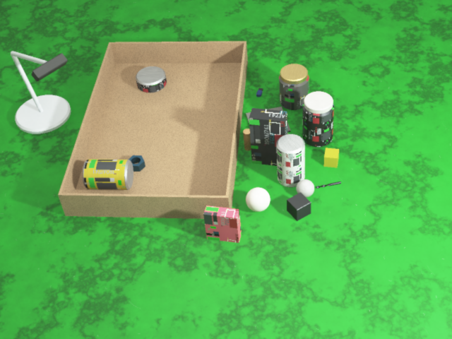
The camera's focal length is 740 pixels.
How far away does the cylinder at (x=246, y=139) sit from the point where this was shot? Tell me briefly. Roughly 1.85 meters.
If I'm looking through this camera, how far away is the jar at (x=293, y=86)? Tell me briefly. The depth is 1.92 meters.
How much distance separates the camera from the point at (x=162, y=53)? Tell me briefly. 2.14 meters, roughly.
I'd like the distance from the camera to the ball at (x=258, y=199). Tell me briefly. 1.70 meters or so.
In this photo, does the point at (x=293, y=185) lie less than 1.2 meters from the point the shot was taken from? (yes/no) No.
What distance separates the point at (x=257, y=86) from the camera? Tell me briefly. Roughly 2.06 meters from the viewpoint.
